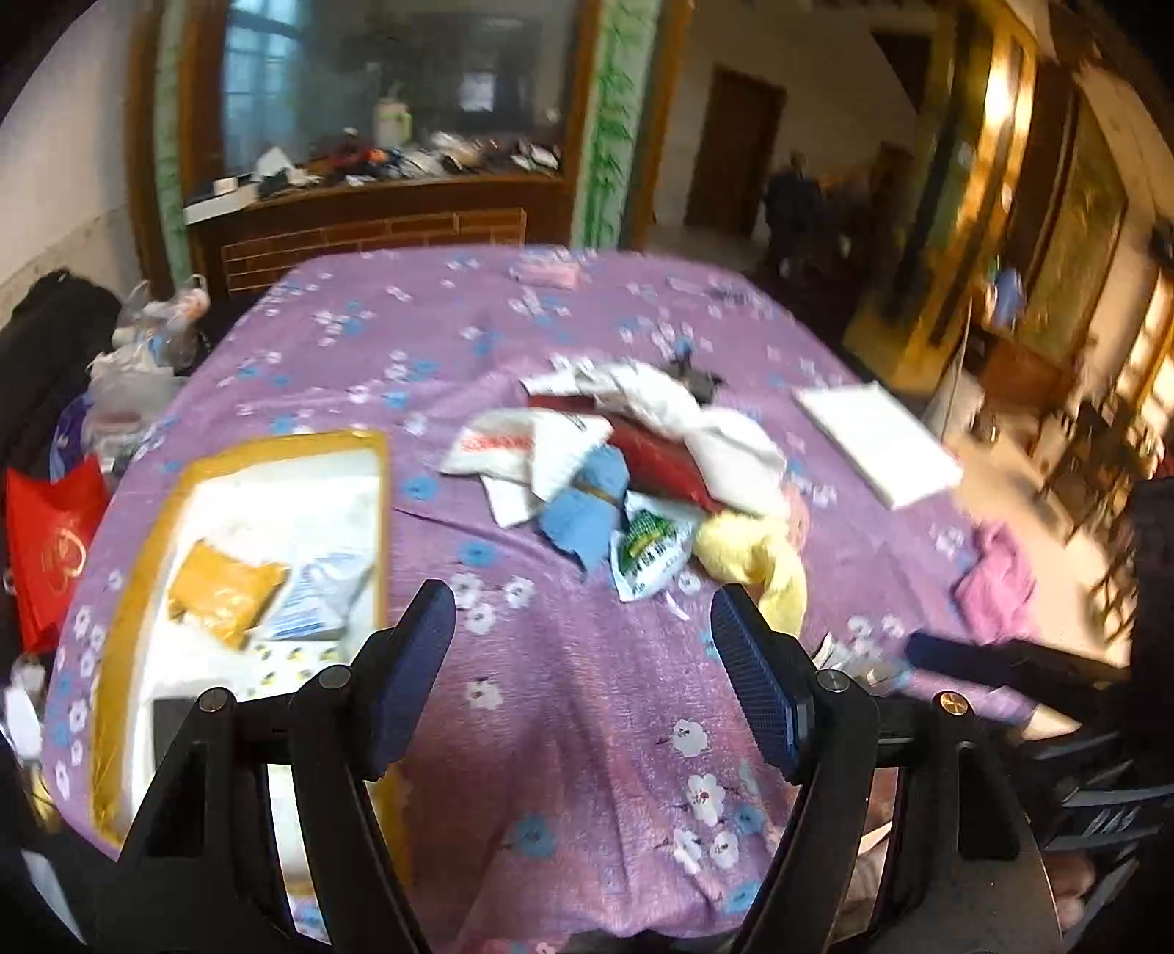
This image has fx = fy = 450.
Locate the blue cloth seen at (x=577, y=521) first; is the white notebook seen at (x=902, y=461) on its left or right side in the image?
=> right
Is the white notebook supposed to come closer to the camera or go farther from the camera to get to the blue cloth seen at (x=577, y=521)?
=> closer
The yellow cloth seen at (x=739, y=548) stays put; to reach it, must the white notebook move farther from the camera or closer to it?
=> closer
